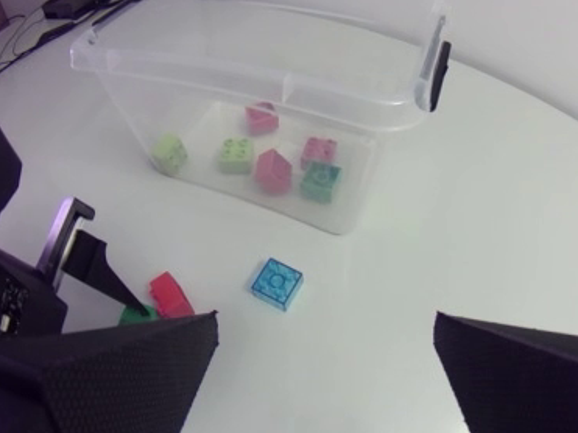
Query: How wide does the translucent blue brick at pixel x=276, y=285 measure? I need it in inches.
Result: Roughly 1.3 in.
